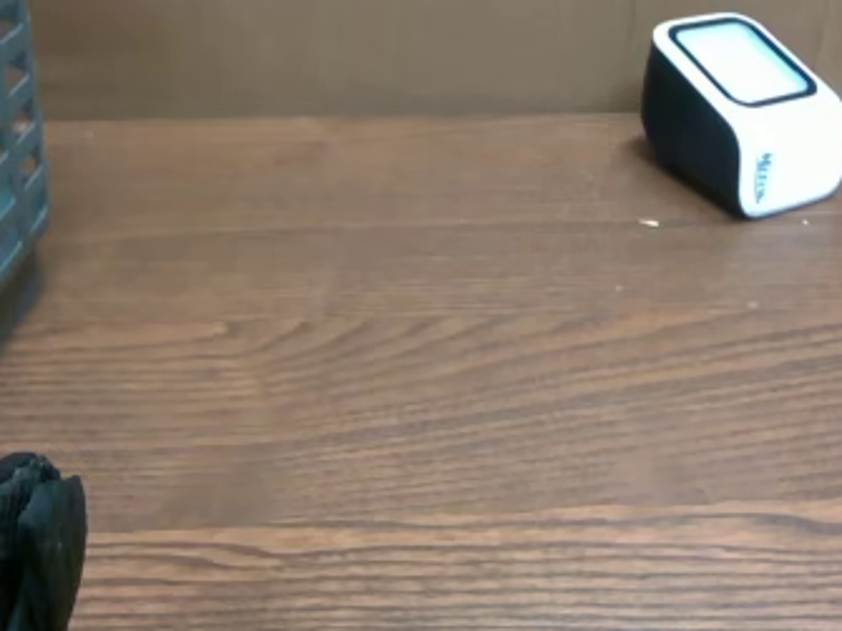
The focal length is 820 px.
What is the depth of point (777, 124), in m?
0.47
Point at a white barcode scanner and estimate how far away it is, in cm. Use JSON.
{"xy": [747, 124], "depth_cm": 46.8}
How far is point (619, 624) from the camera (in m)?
0.26
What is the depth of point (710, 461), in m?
0.33
